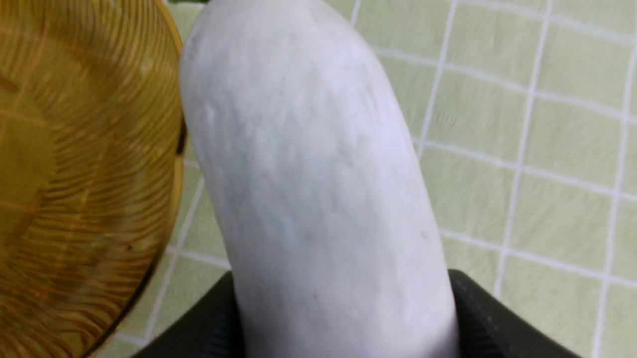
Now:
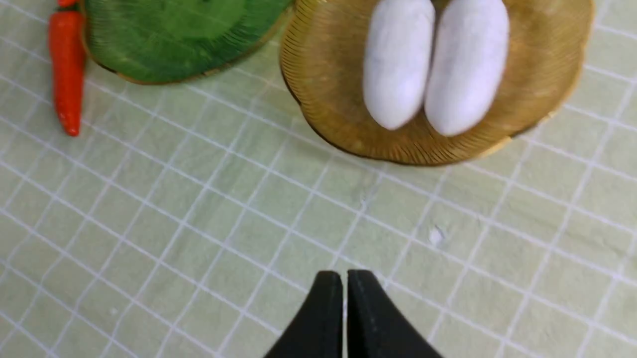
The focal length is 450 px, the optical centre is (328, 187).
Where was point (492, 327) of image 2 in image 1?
out of view
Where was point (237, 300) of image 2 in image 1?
out of view
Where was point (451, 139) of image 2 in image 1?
out of view
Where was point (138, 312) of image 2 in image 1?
out of view
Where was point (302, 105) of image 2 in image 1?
out of view
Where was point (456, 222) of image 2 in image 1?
out of view
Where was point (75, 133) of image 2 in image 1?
out of view
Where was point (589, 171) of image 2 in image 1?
out of view
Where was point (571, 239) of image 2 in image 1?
out of view
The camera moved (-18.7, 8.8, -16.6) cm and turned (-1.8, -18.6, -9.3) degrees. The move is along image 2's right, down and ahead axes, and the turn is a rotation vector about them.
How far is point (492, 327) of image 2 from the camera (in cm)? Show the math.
Match in image 1: out of view, so can't triangulate
Estimated depth ≈ 33.8 cm
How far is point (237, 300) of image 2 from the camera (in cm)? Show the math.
Match in image 1: out of view, so can't triangulate
Estimated depth ≈ 38.3 cm
